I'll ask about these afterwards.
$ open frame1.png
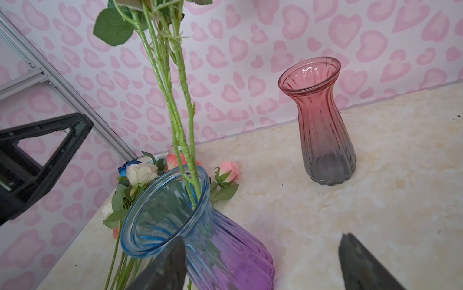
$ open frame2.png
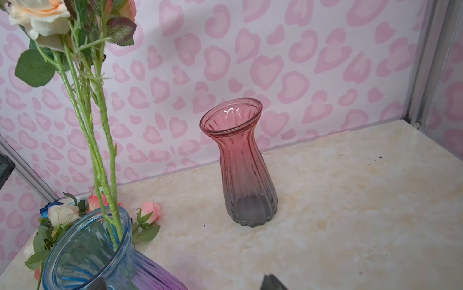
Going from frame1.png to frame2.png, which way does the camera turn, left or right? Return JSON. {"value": "right"}
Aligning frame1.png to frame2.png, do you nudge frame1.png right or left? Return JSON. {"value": "left"}
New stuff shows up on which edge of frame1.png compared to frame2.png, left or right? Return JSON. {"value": "left"}
